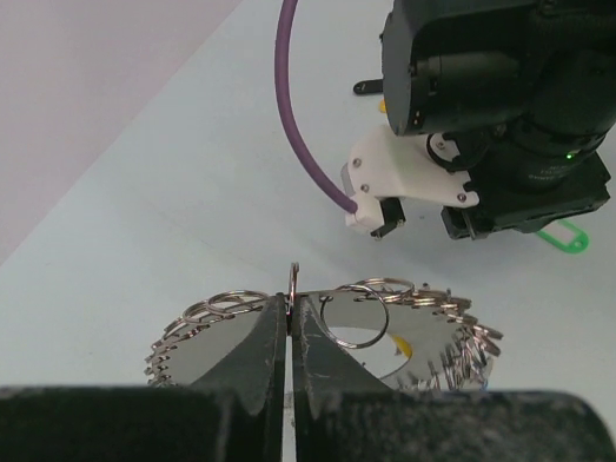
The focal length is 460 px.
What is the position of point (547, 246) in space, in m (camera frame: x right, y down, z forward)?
(0.197, 0.013, 0.382)

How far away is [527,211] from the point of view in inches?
10.96

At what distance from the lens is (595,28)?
0.587 feet

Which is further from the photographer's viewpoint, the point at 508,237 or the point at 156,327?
the point at 156,327

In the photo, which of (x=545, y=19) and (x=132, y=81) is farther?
(x=132, y=81)

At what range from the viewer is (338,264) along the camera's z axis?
44.0cm

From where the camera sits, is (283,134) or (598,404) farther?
(283,134)

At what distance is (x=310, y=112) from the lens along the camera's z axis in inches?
21.61

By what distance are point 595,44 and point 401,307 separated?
13.0 centimetres

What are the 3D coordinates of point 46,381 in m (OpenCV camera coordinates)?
(-0.290, 0.166, 0.492)

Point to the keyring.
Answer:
(438, 344)

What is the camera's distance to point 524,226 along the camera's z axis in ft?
1.05

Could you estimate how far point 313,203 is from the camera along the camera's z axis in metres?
0.48

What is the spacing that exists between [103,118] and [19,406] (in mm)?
677

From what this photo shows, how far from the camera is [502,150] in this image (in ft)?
0.86

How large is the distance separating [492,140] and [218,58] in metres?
0.50

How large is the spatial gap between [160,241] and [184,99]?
0.737ft

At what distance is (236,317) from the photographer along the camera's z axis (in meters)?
0.16
